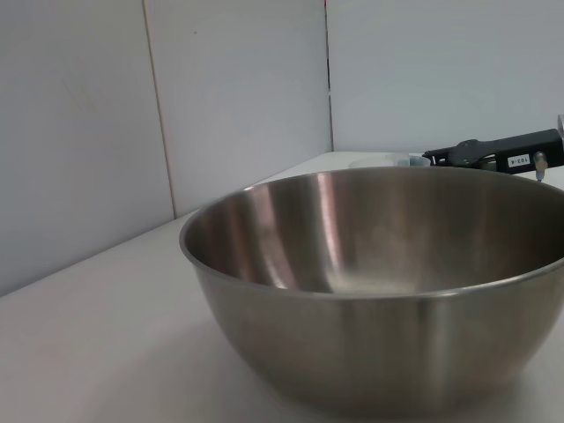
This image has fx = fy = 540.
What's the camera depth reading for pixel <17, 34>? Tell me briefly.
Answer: I'd estimate 18.0 in.
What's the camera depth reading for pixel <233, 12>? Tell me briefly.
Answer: I'd estimate 26.7 in.
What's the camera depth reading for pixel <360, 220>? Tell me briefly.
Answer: I'd estimate 16.1 in.
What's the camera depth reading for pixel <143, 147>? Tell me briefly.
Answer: I'd estimate 22.9 in.
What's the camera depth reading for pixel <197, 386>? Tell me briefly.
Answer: I'd estimate 12.4 in.
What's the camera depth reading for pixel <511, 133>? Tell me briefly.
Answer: I'd estimate 30.5 in.
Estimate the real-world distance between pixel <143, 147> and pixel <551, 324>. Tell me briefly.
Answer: ~17.6 in
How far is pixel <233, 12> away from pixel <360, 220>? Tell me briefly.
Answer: That's roughly 15.5 in.
